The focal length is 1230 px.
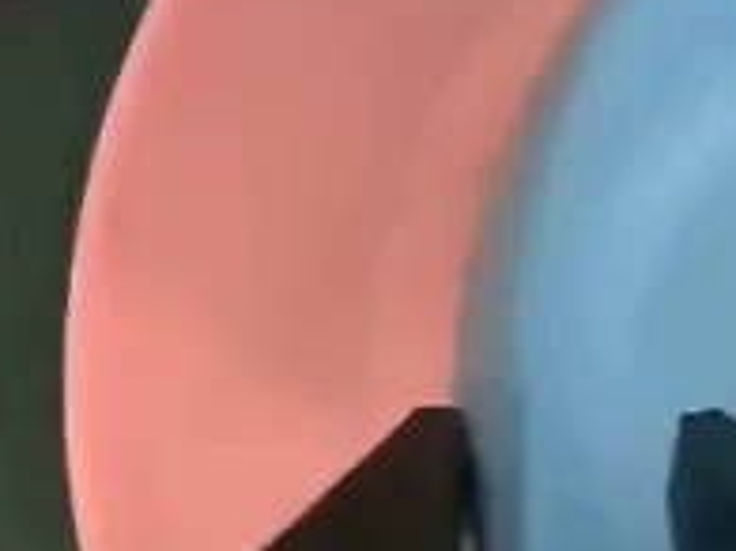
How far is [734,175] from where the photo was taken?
137mm

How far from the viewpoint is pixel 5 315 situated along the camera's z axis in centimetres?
19.3

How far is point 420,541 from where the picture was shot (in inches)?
3.17

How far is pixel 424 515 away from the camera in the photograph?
0.277ft

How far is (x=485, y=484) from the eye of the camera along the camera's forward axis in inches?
3.78
